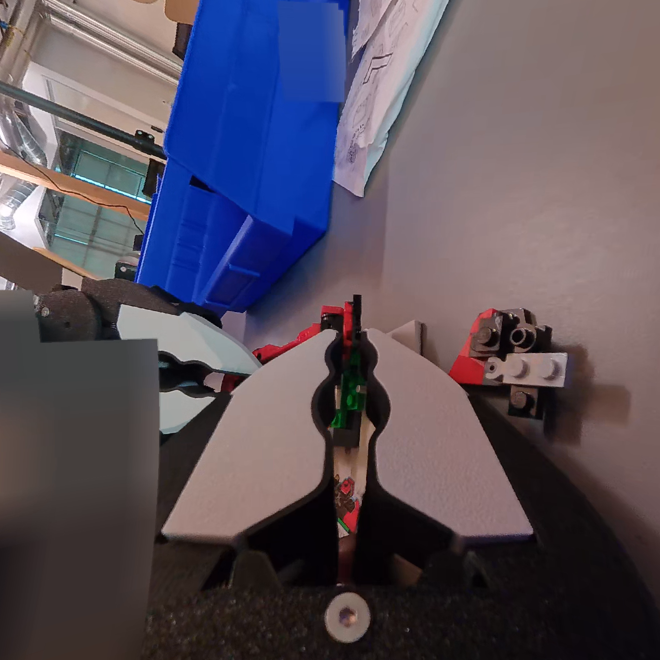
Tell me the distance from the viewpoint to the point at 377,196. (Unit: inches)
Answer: 8.3 inches.
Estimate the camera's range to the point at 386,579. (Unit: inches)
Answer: 5.0 inches.
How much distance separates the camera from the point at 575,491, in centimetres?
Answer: 6.5 centimetres.
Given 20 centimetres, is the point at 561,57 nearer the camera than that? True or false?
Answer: True.
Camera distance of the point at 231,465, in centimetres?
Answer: 7.6 centimetres.
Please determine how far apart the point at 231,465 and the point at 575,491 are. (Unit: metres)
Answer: 0.067 metres.
